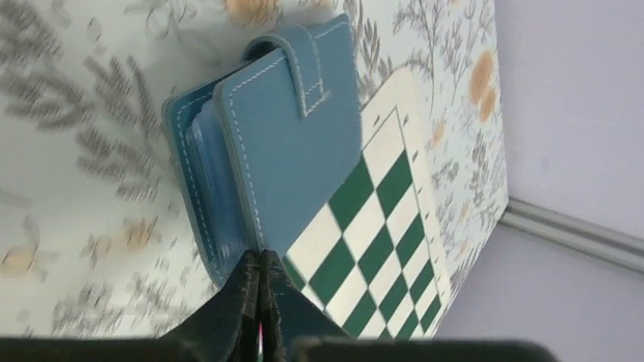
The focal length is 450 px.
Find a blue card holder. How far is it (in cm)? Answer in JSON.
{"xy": [266, 125], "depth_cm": 14.4}
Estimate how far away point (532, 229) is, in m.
0.533
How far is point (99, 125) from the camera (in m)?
0.140
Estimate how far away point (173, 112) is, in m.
0.128
